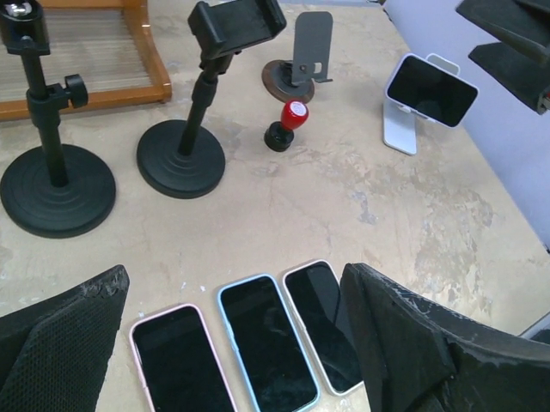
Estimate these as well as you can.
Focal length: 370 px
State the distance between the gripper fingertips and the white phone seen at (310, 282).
approx. 32.2 cm

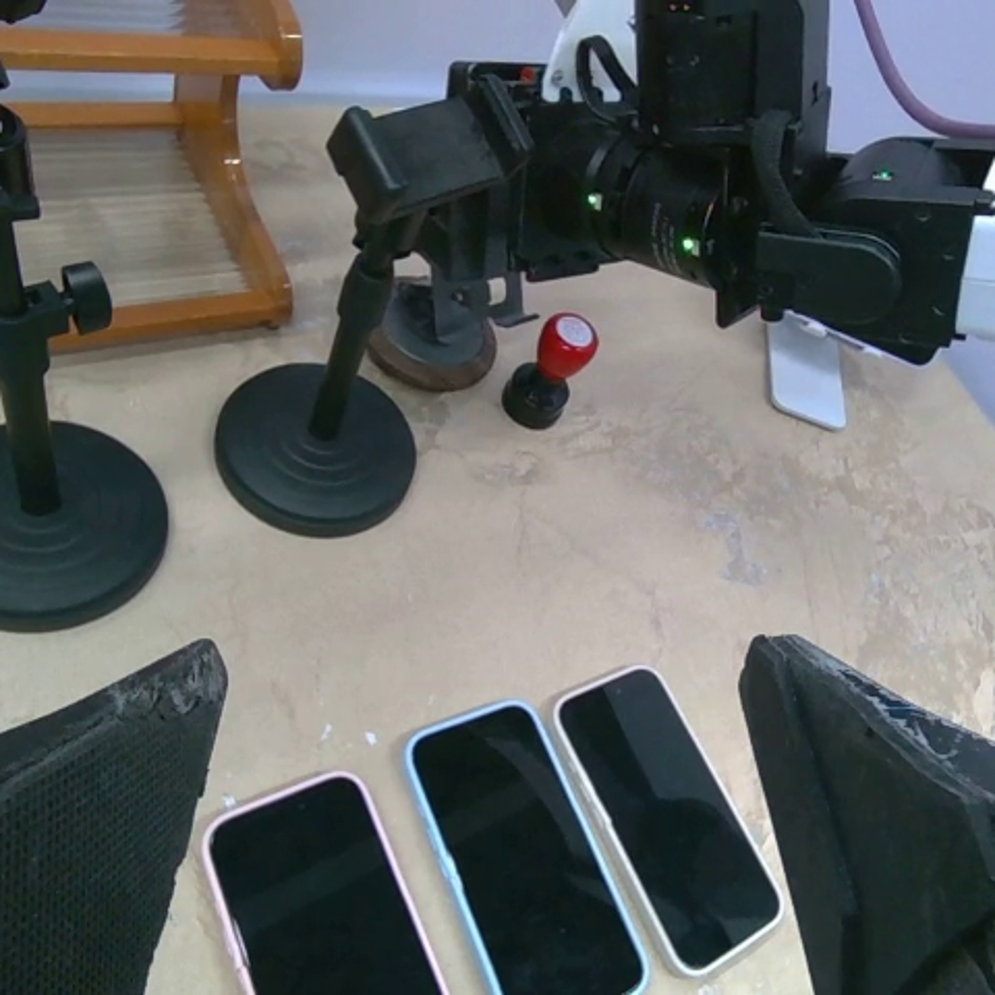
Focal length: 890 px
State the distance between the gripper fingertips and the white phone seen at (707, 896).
approx. 35.6 cm

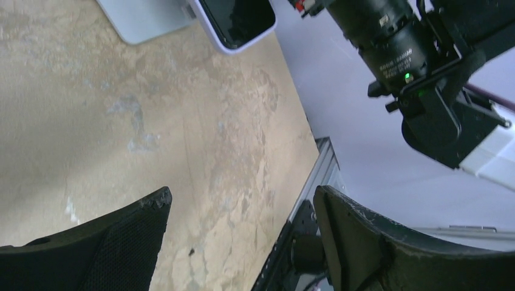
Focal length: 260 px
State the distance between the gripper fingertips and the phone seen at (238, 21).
approx. 15.1 cm

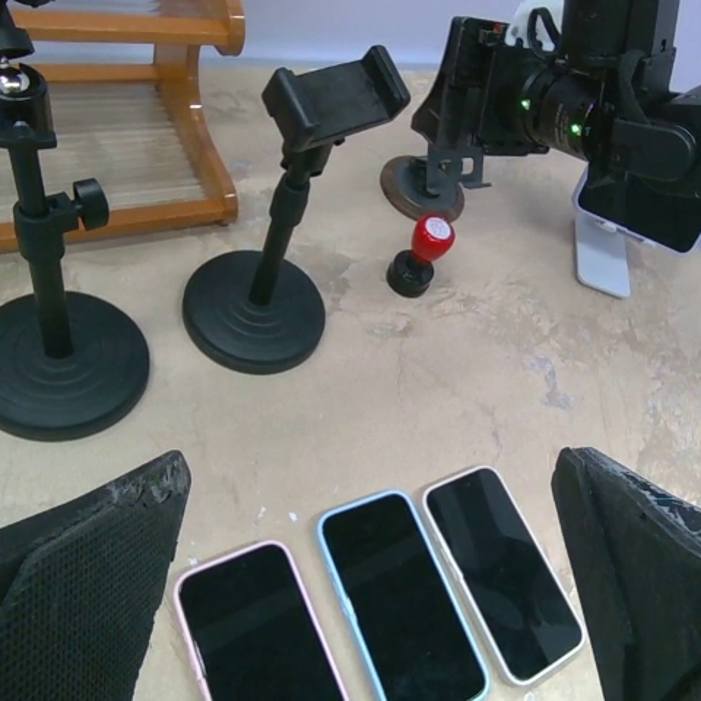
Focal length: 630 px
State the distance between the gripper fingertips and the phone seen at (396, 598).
approx. 30.5 cm

